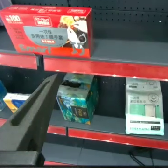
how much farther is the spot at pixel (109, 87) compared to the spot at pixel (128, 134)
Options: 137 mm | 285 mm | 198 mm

198 mm

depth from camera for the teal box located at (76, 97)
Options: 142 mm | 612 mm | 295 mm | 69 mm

612 mm

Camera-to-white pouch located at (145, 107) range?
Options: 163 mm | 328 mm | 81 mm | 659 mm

659 mm

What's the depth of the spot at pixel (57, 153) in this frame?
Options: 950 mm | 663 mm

950 mm

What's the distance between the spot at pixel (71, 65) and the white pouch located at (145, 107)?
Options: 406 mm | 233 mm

406 mm

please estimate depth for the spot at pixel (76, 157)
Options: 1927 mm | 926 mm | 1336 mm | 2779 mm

926 mm

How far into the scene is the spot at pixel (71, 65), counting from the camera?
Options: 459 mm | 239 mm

459 mm

